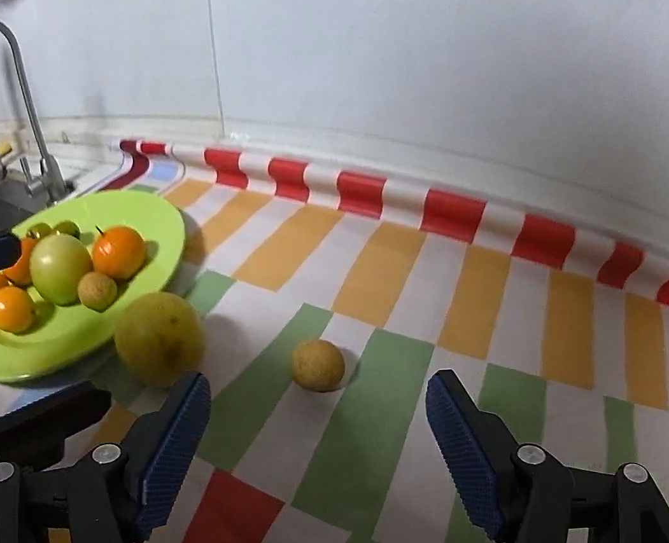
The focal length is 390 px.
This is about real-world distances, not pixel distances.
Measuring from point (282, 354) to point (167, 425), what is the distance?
13.2cm

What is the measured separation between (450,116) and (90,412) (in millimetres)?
284

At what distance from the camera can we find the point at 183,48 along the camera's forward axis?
1.040 ft

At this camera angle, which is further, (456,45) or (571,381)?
(456,45)

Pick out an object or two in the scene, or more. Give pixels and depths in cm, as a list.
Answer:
- pale green apple (60,268): 21.8 cm
- striped tablecloth (440,340): 22.4 cm
- lime green plate (160,238): 27.8 cm
- small yellow fruit (317,364): 18.8 cm
- large yellow fruit (160,348): 17.0 cm
- small tan fruit (97,290): 22.0 cm

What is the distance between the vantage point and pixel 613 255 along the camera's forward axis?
0.241 metres

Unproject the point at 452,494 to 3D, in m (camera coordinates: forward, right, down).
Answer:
(0.152, 0.055, 0.102)

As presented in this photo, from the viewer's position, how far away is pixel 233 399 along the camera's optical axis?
19.3 centimetres

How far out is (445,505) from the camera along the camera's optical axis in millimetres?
148

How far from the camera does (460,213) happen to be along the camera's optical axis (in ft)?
0.927

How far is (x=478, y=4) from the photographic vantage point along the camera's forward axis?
8.13 inches

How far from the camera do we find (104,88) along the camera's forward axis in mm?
387

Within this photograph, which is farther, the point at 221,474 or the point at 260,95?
the point at 260,95

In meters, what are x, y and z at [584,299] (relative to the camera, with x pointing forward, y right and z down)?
(0.246, 0.184, 0.021)

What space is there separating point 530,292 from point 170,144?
357 millimetres

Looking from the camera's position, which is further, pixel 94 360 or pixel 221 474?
pixel 94 360

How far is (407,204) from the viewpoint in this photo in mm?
300

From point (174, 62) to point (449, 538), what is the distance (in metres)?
0.435
